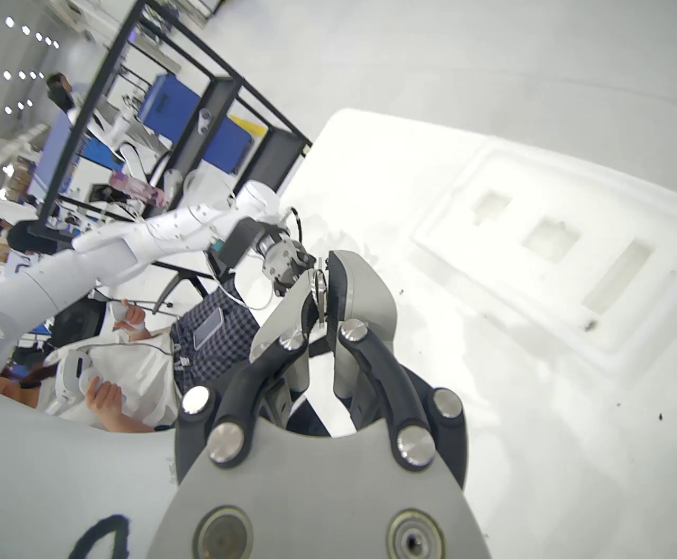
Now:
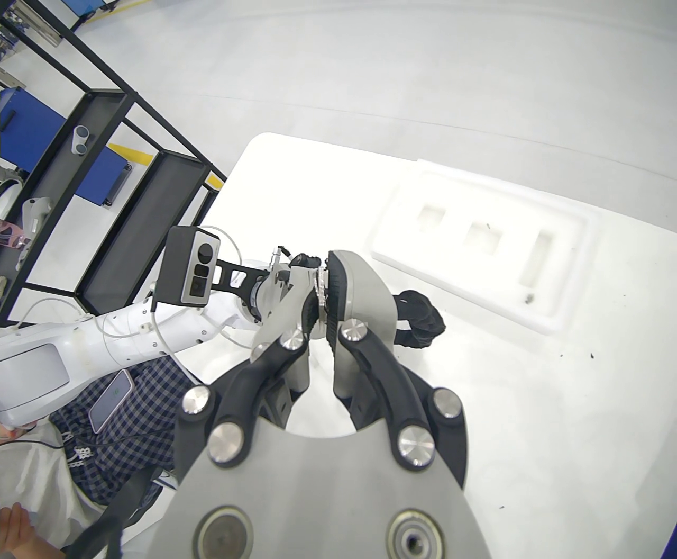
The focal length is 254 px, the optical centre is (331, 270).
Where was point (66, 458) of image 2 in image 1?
[173, 362]
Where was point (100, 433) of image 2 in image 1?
[197, 350]
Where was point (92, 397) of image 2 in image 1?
[197, 323]
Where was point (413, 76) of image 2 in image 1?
[547, 24]
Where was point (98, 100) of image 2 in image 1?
[218, 85]
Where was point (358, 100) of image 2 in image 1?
[473, 58]
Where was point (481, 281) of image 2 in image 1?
[532, 292]
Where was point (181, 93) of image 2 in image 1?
[298, 67]
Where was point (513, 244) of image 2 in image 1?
[591, 253]
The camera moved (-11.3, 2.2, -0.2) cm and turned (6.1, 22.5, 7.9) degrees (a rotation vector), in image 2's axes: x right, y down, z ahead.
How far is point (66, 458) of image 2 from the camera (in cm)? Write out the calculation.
Match in image 1: (173, 362)
Lens distortion: too large to triangulate
Depth by eye ≈ 53.9 cm
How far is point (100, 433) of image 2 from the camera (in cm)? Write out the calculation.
Match in image 1: (197, 350)
Lens distortion: too large to triangulate
Depth by eye ≈ 58.3 cm
